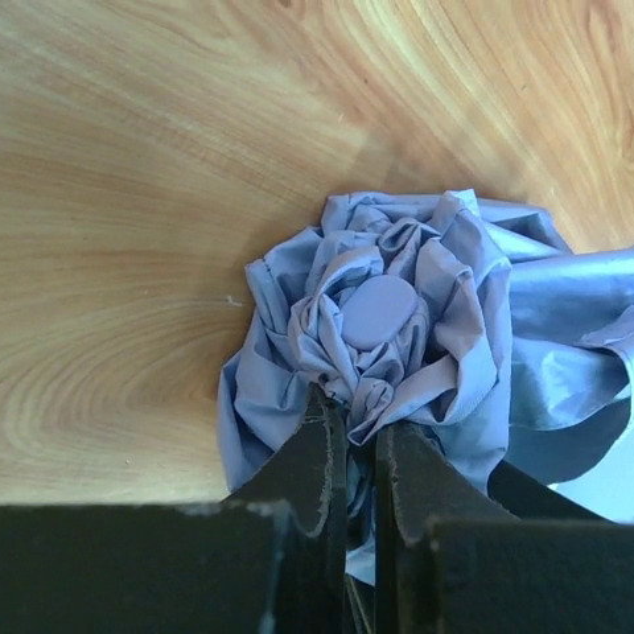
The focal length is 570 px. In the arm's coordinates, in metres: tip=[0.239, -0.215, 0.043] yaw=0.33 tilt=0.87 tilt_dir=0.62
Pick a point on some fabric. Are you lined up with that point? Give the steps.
Fabric: at (464, 330)
Spot straight below the gripper: (363, 389)
Gap right in the image ≈ 0.012 m
Gap up in the image ≈ 0.025 m
Image right, in the arm's axes = (cos(yaw), sin(yaw)) = (cos(0.33), sin(0.33)) = (0.946, 0.324)
Image up, in the arm's axes = (-sin(yaw), cos(yaw)) = (-0.324, 0.946)
Move = gap right * image right + gap up * image up = 0.012 * (0.946, 0.324) + 0.025 * (-0.324, 0.946) = (0.003, 0.028) m
Goal = tip + move = (0.239, -0.215) + (0.003, 0.028) = (0.242, -0.187) m
Distance to move = sqrt(0.003^2 + 0.028^2) = 0.028 m
Lined up (within 0.02 m)? 0.028 >= 0.02, so no
